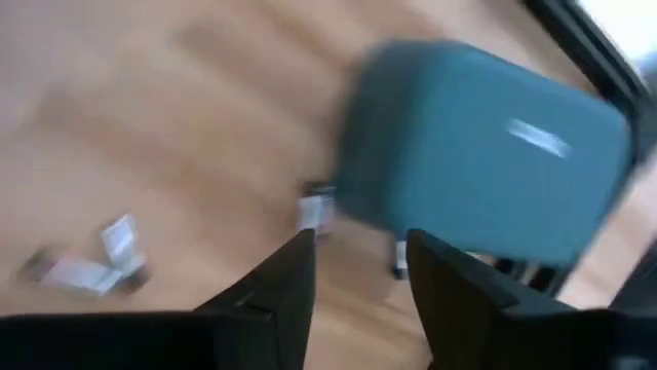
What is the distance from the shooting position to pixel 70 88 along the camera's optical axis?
0.668 feet

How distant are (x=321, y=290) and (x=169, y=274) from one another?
0.393 ft

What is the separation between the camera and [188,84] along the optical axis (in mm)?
222

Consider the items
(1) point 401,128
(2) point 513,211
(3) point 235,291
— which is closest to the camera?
(3) point 235,291

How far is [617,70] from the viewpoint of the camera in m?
0.309

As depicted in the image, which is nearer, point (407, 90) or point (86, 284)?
point (407, 90)

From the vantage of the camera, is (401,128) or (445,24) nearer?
(401,128)

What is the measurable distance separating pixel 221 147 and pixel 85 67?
3.64 inches

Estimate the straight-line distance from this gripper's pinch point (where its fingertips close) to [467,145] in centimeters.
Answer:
12.1

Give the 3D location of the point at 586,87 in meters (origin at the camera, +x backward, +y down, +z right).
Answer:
(-0.318, -0.095, 0.242)

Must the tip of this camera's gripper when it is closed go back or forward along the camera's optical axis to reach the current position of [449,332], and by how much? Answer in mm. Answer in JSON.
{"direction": "back", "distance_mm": 34}

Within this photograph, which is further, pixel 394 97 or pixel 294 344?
pixel 394 97

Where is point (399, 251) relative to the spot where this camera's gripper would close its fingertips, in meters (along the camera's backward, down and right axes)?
(-0.188, 0.039, 0.047)

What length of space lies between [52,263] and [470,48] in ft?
0.990

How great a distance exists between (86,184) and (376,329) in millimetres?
259

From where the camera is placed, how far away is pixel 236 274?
0.259m

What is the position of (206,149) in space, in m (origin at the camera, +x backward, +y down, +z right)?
(-0.234, -0.026, -0.091)

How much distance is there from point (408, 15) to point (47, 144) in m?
0.263

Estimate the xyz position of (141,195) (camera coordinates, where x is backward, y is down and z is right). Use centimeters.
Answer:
(-22.8, 0.6, -13.4)

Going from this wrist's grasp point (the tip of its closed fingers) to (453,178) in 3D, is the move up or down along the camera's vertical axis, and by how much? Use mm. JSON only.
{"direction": "up", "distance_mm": 24}

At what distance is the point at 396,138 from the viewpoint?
0.663 ft

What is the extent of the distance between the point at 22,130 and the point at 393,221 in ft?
0.766

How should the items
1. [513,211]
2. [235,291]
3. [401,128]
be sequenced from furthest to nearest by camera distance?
[513,211]
[401,128]
[235,291]

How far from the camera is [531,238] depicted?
0.756ft

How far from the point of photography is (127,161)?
22.1 cm

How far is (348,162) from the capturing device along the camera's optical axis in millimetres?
255

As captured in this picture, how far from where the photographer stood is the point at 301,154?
254mm
